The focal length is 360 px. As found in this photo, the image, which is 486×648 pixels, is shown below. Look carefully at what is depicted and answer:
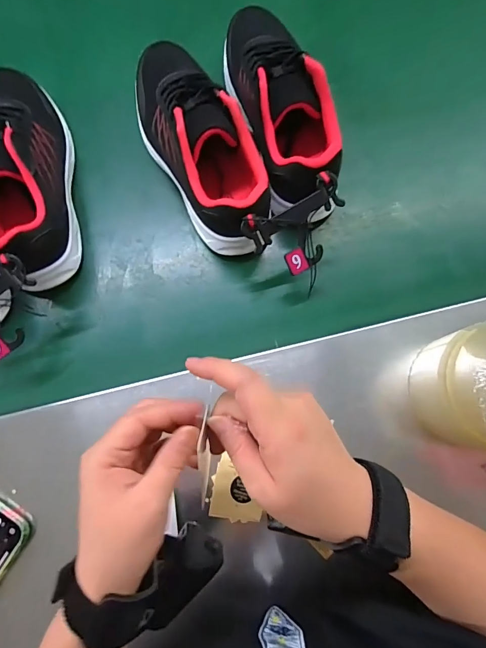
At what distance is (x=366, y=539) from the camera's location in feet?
0.668

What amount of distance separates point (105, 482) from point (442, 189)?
47.7 centimetres

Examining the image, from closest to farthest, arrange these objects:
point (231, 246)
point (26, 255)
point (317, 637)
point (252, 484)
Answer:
1. point (252, 484)
2. point (317, 637)
3. point (26, 255)
4. point (231, 246)

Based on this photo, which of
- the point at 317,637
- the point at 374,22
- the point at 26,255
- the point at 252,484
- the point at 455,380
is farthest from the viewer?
the point at 374,22

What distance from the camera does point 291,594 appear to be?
12.01 inches

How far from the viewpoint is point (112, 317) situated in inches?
15.74

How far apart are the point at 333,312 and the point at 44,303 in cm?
31.8

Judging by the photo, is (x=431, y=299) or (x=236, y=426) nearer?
(x=236, y=426)

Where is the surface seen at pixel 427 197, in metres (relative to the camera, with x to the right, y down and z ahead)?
(0.221, -0.150, 0.443)

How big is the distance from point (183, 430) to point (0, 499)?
0.795 ft

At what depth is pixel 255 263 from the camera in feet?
1.368

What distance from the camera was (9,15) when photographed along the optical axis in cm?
50.8

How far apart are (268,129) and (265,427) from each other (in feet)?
1.026

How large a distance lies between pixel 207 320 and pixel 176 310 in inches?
1.39

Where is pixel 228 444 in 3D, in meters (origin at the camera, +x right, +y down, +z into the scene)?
(-0.009, 0.071, 0.212)

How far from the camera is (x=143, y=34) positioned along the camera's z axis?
50.9 centimetres

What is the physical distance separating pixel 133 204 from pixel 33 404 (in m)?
0.251

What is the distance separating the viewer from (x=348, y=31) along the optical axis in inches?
27.85

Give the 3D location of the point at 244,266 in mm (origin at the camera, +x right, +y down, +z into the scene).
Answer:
(1, -66, 417)

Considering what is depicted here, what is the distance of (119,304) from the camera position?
40.3 cm

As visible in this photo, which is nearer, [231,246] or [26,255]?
[26,255]

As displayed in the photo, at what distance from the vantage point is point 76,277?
0.409 m

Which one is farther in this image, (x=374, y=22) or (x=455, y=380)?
(x=374, y=22)
